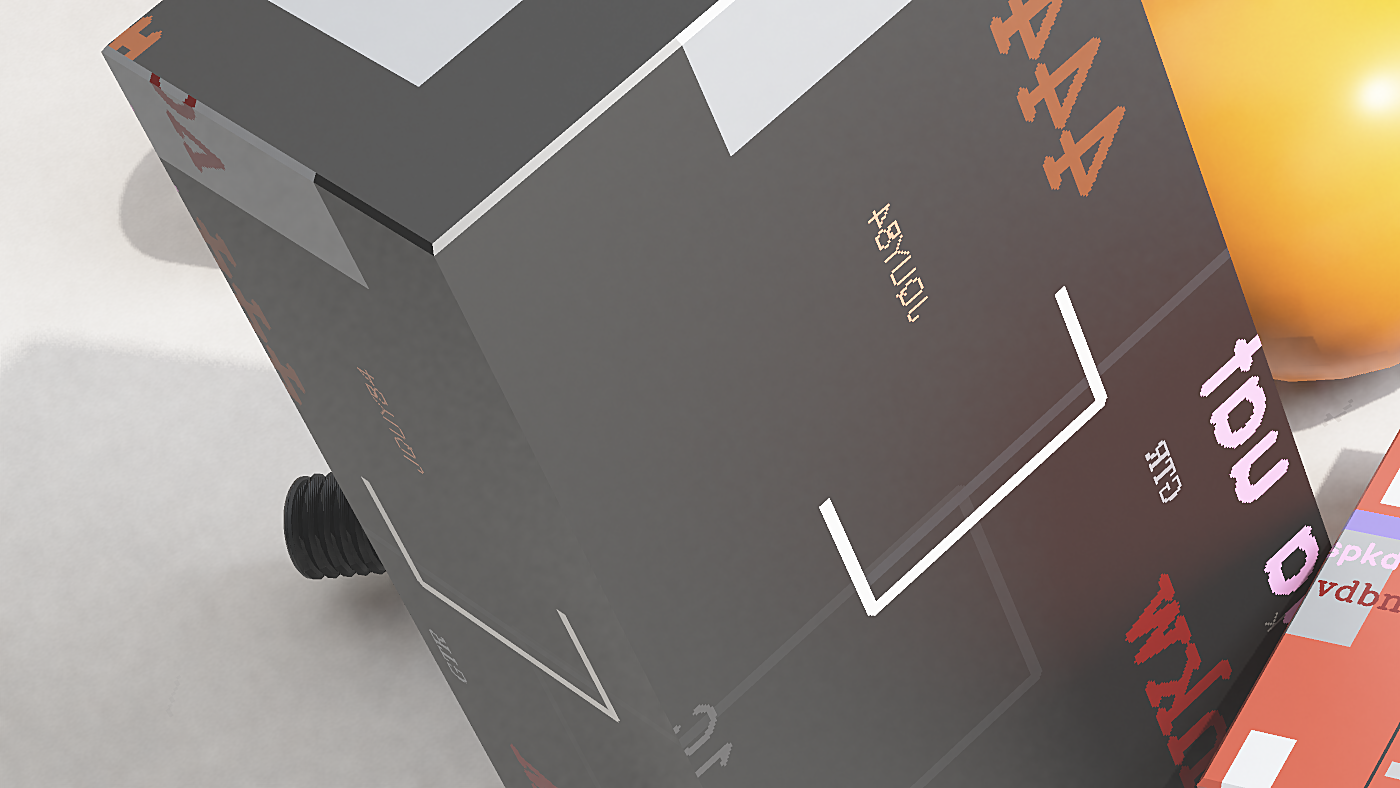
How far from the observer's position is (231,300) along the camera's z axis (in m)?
0.78

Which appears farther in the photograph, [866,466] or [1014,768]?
[1014,768]

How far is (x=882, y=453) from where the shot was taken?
1.883 feet

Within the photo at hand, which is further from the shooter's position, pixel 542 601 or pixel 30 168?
pixel 30 168

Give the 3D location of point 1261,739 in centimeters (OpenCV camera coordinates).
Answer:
(7.1, 4.4, 61.1)

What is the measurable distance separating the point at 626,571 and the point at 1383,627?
0.12 m

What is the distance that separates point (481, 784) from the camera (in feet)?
2.26

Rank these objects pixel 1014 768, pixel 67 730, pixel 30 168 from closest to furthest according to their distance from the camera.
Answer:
pixel 1014 768, pixel 67 730, pixel 30 168

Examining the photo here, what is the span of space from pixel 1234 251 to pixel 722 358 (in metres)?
0.12

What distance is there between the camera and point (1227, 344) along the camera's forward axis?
607 mm

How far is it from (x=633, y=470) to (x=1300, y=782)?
0.11 meters

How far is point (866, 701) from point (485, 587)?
0.159 ft

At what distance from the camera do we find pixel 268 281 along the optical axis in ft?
1.88

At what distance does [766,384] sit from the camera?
1.826 feet

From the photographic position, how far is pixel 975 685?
1.974 ft

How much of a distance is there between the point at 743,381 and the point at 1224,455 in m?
0.09

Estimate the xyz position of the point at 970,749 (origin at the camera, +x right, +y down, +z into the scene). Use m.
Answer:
(0.034, 0.045, 0.606)

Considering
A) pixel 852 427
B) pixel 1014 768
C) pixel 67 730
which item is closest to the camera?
pixel 852 427

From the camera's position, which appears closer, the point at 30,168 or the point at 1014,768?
the point at 1014,768

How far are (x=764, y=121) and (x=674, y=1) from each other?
0.71 inches

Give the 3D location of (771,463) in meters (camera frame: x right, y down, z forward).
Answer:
(0.008, 0.008, 0.562)

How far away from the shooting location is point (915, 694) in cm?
59.5

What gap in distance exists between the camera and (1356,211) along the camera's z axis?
25.46 inches
